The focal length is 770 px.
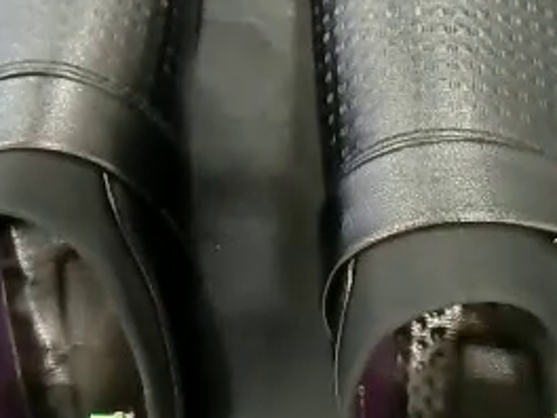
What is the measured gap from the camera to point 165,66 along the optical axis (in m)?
0.205

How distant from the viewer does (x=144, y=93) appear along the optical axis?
19.6cm

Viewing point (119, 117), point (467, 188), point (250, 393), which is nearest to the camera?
point (467, 188)

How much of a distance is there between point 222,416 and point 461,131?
12.7 centimetres

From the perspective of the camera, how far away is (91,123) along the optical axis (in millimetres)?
179

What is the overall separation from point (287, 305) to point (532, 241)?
0.122m

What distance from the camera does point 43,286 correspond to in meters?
0.242

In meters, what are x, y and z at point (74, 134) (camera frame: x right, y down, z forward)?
(-0.048, -0.018, 0.175)

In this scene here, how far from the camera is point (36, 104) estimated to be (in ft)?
0.576

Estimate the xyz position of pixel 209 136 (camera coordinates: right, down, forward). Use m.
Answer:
(-0.024, -0.025, 0.259)

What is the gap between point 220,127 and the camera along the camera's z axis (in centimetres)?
25.8

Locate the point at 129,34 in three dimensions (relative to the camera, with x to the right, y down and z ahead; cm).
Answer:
(-3.9, -4.6, 19.5)

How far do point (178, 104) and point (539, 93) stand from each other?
9.9cm

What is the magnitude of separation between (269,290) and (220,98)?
6.8cm

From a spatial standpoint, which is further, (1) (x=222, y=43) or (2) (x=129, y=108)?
(1) (x=222, y=43)

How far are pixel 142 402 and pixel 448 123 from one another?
0.428ft

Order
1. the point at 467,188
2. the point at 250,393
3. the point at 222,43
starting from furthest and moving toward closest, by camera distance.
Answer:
the point at 250,393 → the point at 222,43 → the point at 467,188

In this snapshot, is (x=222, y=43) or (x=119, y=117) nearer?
(x=119, y=117)

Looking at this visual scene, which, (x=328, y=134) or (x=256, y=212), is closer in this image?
(x=328, y=134)

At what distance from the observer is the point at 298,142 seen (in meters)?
0.254

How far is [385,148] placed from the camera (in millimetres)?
172

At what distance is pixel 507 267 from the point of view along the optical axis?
15.3 centimetres

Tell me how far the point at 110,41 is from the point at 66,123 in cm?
2.9
